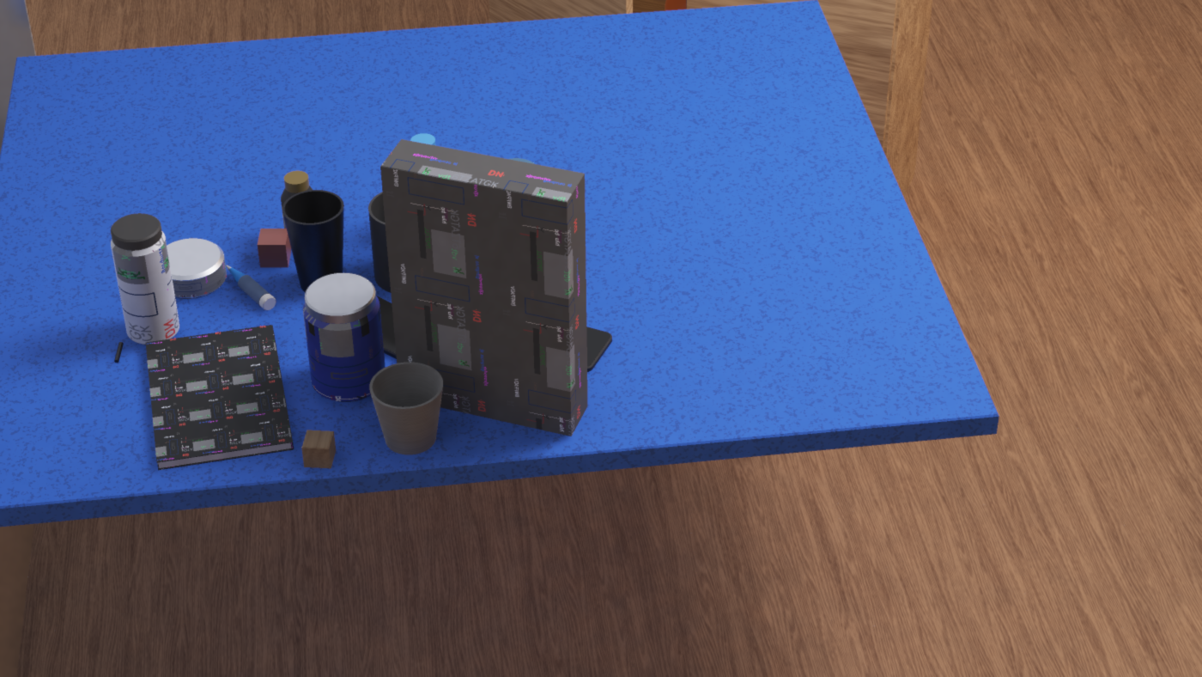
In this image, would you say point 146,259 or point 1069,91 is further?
point 1069,91

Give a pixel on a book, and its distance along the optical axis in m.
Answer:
(217, 397), 2.376 m

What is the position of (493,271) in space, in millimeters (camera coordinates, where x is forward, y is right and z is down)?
(2230, -114, -71)

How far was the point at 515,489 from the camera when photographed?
3210 millimetres

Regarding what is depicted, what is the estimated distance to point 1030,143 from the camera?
396.3 centimetres

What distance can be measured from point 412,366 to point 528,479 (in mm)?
931

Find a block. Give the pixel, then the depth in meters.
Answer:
(274, 248), 2.573 meters

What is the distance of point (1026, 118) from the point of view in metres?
4.030

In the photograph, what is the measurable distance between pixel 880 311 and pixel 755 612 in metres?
0.656

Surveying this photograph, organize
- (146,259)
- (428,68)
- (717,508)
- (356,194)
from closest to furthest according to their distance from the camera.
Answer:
(146,259) < (356,194) < (428,68) < (717,508)

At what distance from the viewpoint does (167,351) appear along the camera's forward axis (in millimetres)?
2441

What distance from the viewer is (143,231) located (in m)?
2.388

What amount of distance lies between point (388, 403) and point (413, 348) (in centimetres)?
6.7

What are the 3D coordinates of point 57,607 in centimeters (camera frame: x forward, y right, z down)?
(301.7, -78.1, 38.6)

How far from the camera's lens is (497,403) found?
2.343 metres

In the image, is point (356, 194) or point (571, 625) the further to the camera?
point (571, 625)

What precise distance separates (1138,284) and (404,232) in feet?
5.839

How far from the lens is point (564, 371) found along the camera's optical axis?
2281 millimetres

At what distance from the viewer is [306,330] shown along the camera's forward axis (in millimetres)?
2344
